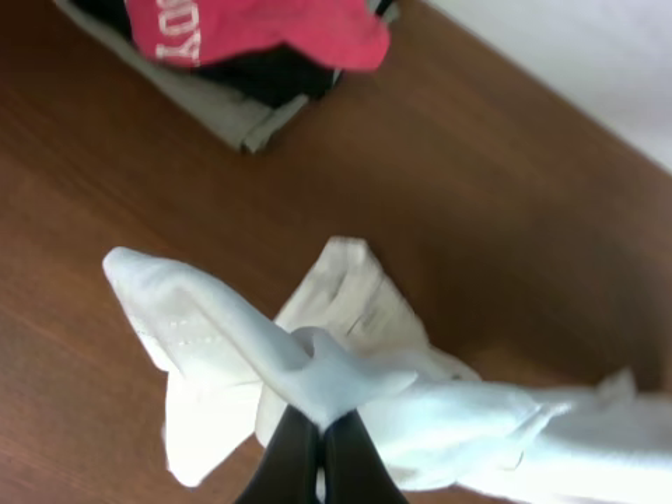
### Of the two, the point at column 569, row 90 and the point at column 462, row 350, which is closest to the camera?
point at column 462, row 350

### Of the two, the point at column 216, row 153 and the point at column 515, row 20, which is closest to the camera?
point at column 216, row 153

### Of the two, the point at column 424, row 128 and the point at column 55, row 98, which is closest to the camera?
point at column 55, row 98

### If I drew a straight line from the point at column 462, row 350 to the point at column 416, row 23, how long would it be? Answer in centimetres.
38.4

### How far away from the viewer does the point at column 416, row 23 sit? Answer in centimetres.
54.2

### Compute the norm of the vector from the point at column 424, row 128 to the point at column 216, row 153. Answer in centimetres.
22.7

